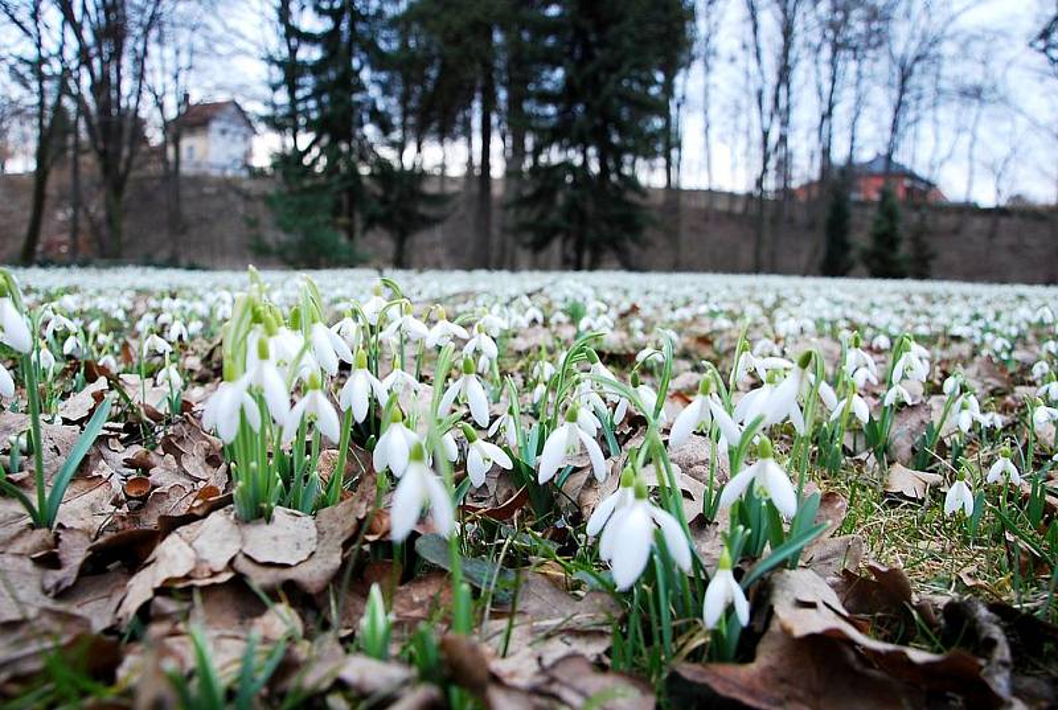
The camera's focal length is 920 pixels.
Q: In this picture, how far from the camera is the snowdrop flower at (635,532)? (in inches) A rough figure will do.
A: 12 inches from the camera.
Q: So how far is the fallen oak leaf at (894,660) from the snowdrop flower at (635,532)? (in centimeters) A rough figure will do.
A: 9 centimeters or so.
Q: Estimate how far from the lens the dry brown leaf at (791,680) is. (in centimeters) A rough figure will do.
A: It's 30 centimeters away.
